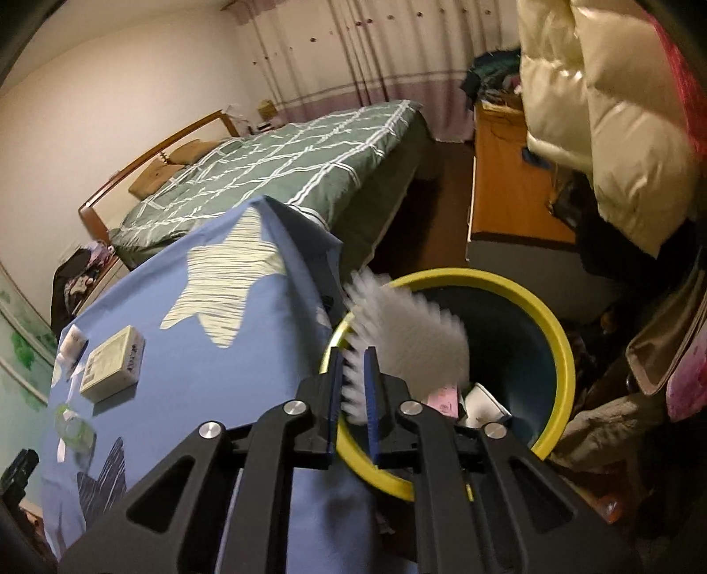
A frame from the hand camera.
How far off is the white cup at (482, 404) from whoever took this picture?
[A] 11.1 inches
[B] 20.2 inches
[C] 6.1 inches
[D] 36.7 inches
Answer:
A
Could you work out the distance between the white cup at (482, 404) and the yellow-rimmed trash bin at (548, 336)?
[A] 4.9 inches
[B] 2.3 inches
[C] 10.6 inches
[D] 1.1 inches
Answer:
A
What's the depth to the spot at (322, 138)?
[A] 219.6 inches
[B] 26.4 inches
[C] 53.5 inches
[D] 108.4 inches
Answer:
C
How far from the spot at (554, 279) is the spot at (272, 236)?
[A] 46.4 inches
[B] 22.5 inches
Answer:
B
The yellow-rimmed trash bin at (548, 336) and the spot at (340, 103): which is further from the camera?
[A] the yellow-rimmed trash bin at (548, 336)
[B] the spot at (340, 103)
Answer:
B
How far away from the viewer does the spot at (190, 103) sit?
[A] 78.7 inches
[B] 55.8 inches
Answer:
A
What's the distance from my viewpoint to the spot at (484, 181)?
[A] 25.1 inches
[B] 14.5 inches
Answer:
A
Tell me the distance from the camera to the spot at (435, 158).
[A] 82.8 inches
[B] 40.6 inches
Answer:
A
